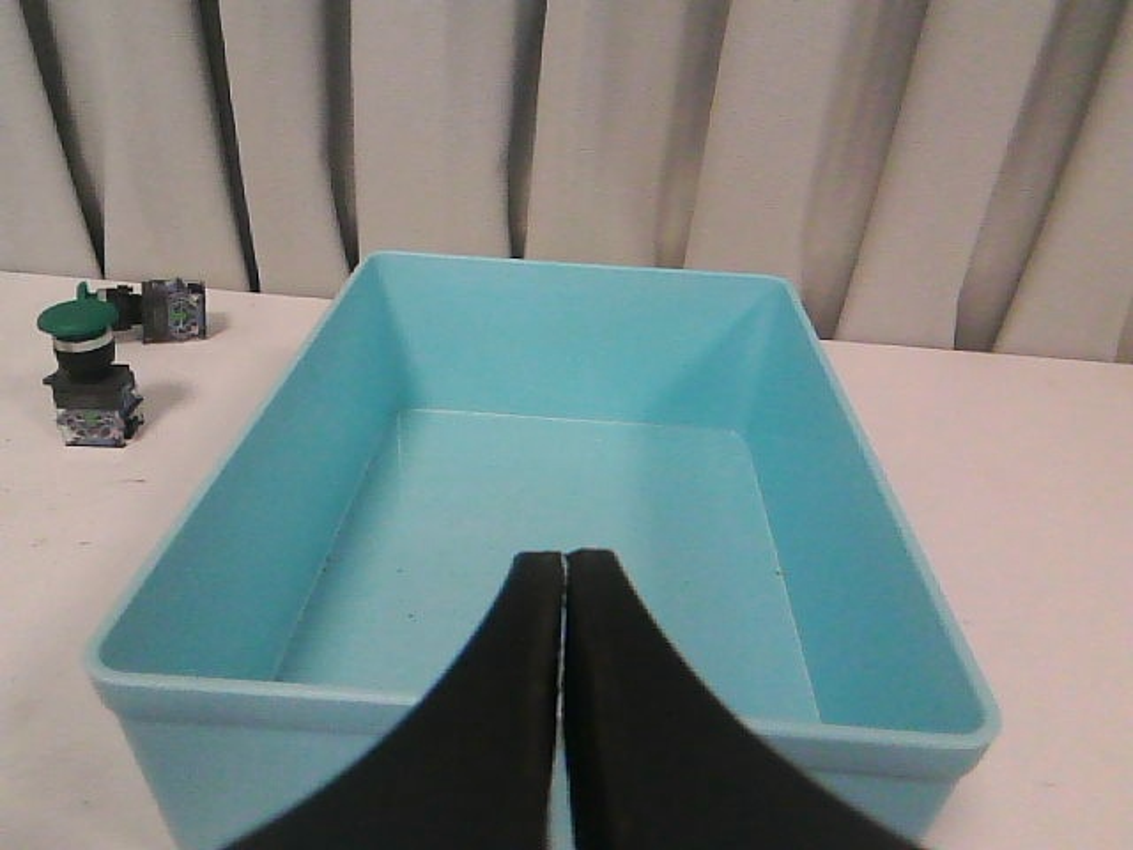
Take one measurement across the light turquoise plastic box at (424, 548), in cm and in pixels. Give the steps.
True span ≈ 23.6 cm
Endpoints: (156, 554), (911, 539)
Apparent span = √((911 − 156)² + (554 − 539)²) = 755 px
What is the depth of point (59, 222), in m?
0.668
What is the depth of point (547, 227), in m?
0.617
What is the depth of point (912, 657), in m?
0.271
